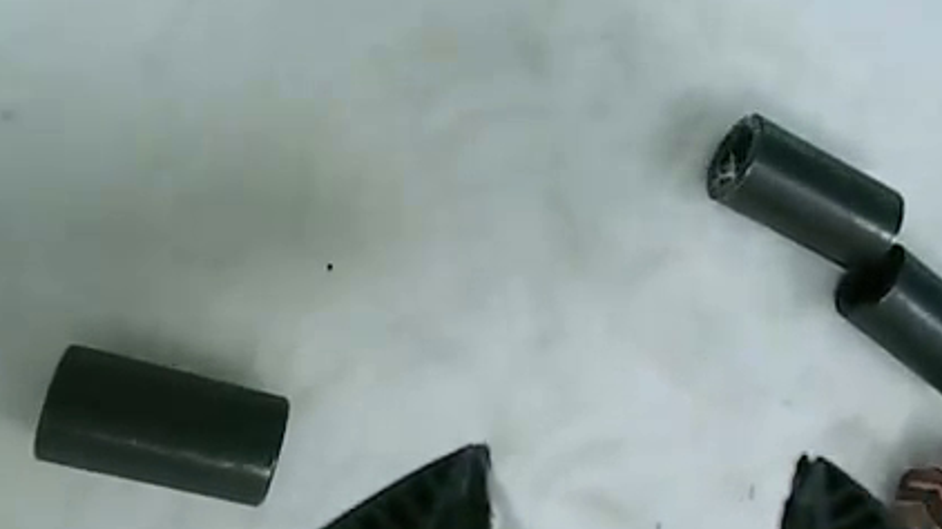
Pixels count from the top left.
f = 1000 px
Q1. Estimate how far from the lens the lone sleeve at [159, 425] is.
A1. About 145 mm

Q2. Guess the length of the lone sleeve at [159, 425].
A2. About 33 mm

Q3. To grasp the lone sleeve at [159, 425], what opening width is needed?
A3. About 17 mm

